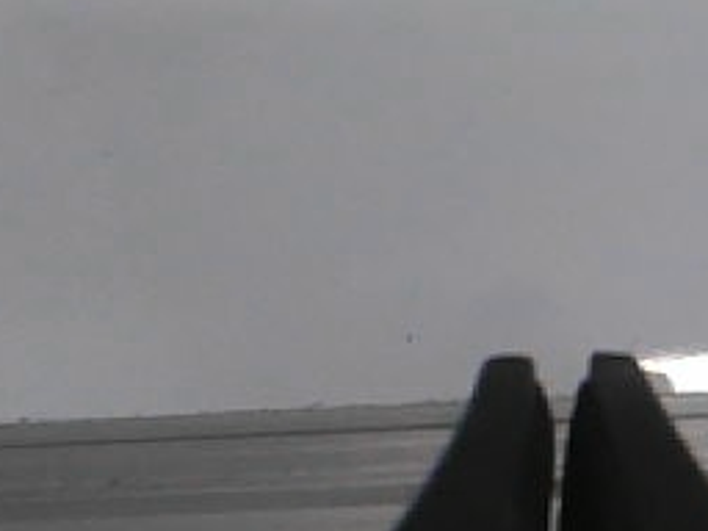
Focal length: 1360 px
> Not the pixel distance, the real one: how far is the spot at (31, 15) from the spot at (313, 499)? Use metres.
0.074
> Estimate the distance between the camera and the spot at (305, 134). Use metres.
0.182
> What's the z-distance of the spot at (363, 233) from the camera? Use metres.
0.181
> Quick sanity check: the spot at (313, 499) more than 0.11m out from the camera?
Yes
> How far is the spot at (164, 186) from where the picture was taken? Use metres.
0.186
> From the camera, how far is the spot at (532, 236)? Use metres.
0.177
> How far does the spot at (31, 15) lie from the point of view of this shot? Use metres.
0.189
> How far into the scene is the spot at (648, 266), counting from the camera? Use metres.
0.174
